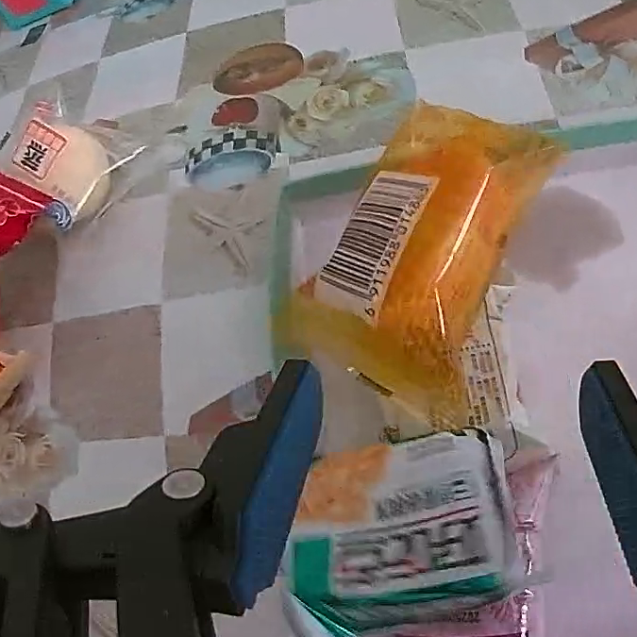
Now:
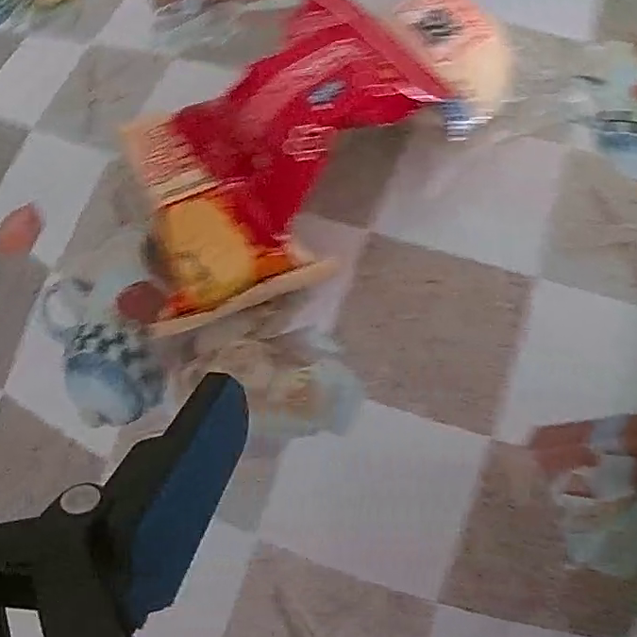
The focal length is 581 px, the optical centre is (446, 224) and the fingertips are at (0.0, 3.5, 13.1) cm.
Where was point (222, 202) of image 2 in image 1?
out of view
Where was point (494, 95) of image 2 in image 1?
[82, 184]
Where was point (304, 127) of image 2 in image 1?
out of view
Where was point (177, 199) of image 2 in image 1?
out of view
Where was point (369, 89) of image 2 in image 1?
out of view
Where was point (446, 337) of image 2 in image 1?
[118, 374]
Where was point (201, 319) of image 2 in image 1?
out of view
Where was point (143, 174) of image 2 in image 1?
out of view
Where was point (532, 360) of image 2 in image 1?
[172, 367]
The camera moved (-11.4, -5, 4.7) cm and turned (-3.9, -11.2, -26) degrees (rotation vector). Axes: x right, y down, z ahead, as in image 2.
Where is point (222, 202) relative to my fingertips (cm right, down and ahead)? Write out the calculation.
In image 1: out of view, so can't triangulate
Depth by eye ≈ 19.2 cm
Right of the camera ≈ -7.8 cm
Down from the camera ≈ -0.8 cm
Offset = (right, down, depth) - fingertips = (-7.8, -0.8, 19.2) - (0.0, 3.5, 13.1) = (-7.8, -4.3, 6.1) cm
Between the fingers? no
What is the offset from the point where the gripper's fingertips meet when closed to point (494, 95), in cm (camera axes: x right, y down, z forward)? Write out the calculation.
In image 1: (82, 184)
Lens distortion: too large to triangulate
Depth by eye ≈ 21.9 cm
Right of the camera ≈ 1.9 cm
Down from the camera ≈ -5.0 cm
Offset = (right, down, depth) - fingertips = (1.9, -5.0, 21.9) - (0.0, 3.5, 13.1) = (1.9, -8.5, 8.8) cm
Between the fingers? no
